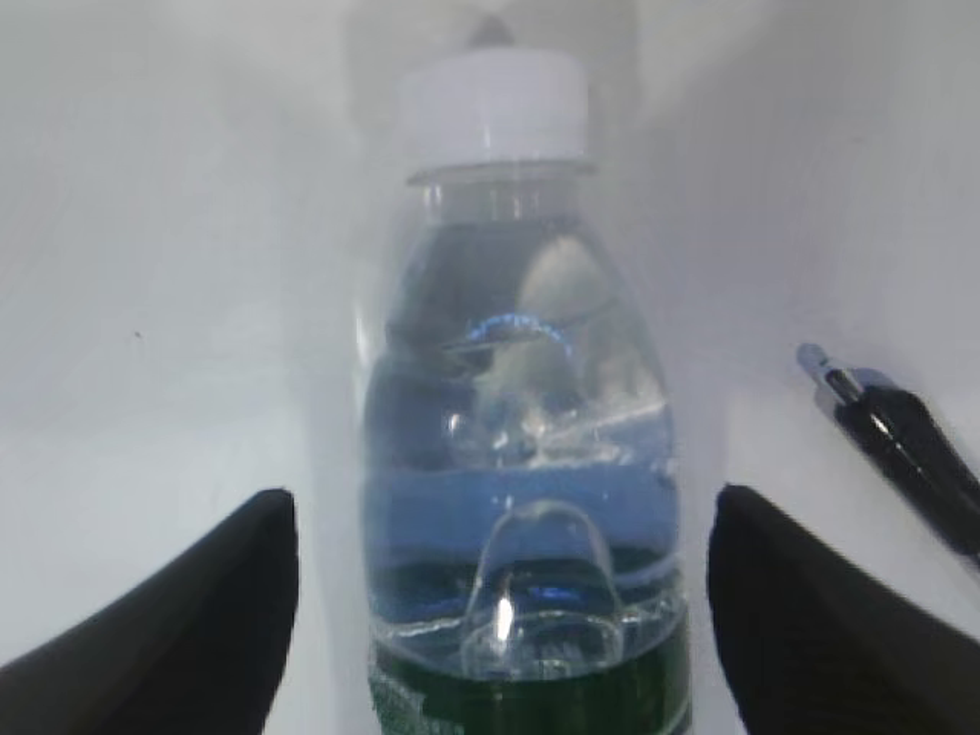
gripper has to go right for the black pen near <885, 420>? Reply YES or NO.

YES

Relative to the gripper, how far over to the left or right is the bottle near <529, 613> (millimeters)? Reply in plain English.

4 millimeters to the right, more or less.

What up/down adjustment of the end effector, in its own frame, centers it on the bottle near <529, 613> (millimeters)? Reply in plain English.

8 millimeters down relative to the gripper axis.

How far must you still advance to be level with the black pen near <885, 420> (millimeters)? Reply in plain English.

Something like 47 millimeters.

